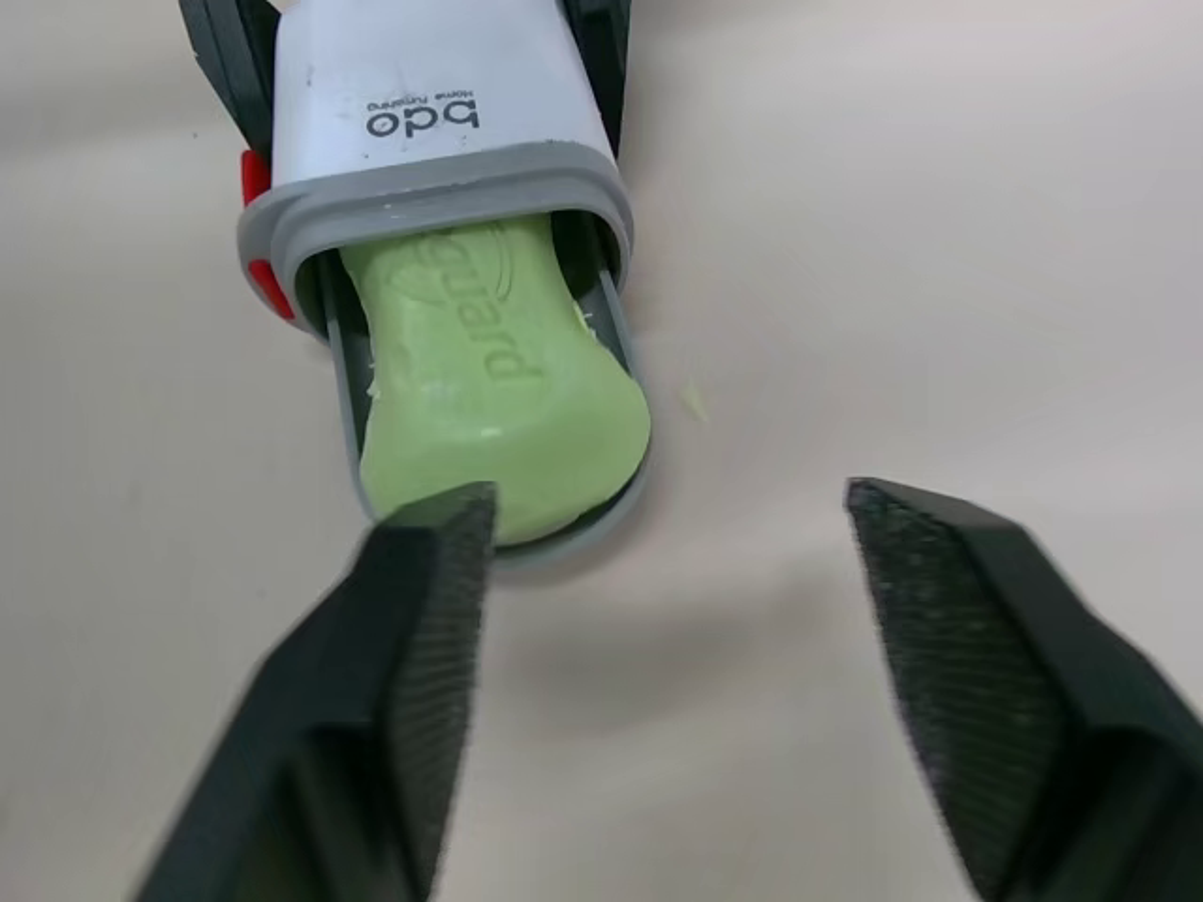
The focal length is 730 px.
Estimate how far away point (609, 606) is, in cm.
13.4
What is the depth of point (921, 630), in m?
0.082
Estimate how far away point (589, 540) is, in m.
0.132
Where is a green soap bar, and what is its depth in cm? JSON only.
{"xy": [499, 389], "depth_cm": 12.1}
